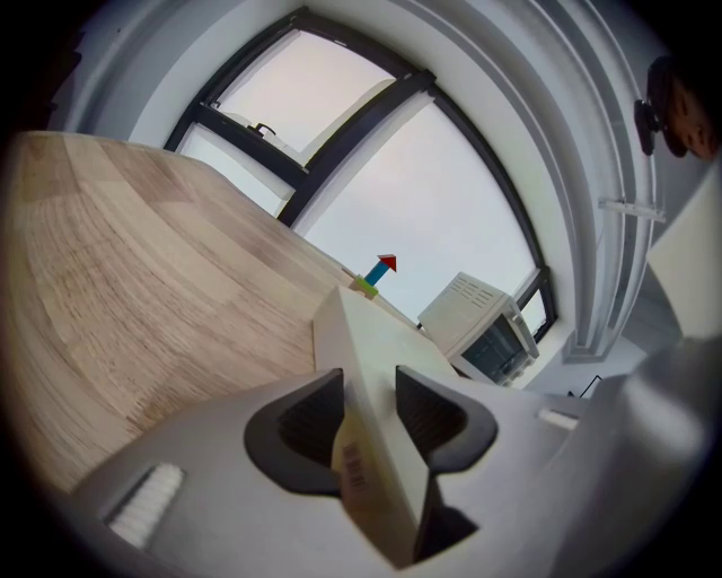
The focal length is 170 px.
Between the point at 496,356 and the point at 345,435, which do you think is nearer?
the point at 345,435

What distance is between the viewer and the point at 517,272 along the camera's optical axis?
1067mm

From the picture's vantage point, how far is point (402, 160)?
2.422 ft

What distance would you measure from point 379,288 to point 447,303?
455mm

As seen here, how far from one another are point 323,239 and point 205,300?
2.536 feet

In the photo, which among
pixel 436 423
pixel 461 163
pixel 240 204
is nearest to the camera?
pixel 436 423

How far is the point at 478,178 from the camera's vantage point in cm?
79.7

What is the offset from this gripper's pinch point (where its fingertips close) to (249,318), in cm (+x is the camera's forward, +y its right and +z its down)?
(2.9, -11.3, -2.4)

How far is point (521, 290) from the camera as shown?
3.688 feet

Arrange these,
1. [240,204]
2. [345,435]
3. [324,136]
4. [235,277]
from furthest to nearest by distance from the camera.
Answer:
[324,136] > [240,204] > [235,277] > [345,435]

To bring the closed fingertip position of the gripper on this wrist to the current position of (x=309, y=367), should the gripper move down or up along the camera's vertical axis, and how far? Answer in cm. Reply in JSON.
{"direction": "down", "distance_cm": 2.2}

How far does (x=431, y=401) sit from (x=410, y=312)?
1.000 meters

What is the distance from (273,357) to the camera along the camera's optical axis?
127 millimetres

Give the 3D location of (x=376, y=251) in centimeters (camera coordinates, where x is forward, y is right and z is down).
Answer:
(88.6, 6.9, -19.1)

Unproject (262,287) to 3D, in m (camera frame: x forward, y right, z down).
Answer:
(0.187, -0.121, 0.000)

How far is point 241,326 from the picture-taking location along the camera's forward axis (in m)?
0.126

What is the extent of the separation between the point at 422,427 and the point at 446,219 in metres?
1.009

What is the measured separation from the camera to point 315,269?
1.192 feet

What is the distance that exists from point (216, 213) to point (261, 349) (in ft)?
0.851

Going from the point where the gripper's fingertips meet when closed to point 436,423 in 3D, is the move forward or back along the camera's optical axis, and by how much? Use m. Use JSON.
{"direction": "back", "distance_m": 0.042}

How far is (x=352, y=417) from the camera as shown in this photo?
0.351 ft

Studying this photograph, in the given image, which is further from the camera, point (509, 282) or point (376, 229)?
point (509, 282)

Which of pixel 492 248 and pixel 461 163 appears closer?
pixel 461 163

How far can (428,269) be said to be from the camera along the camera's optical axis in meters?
0.953

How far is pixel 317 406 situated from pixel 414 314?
1.034m

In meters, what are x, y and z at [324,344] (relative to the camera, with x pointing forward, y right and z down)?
(0.160, -0.038, 0.057)

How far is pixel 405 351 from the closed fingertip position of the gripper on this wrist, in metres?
0.087
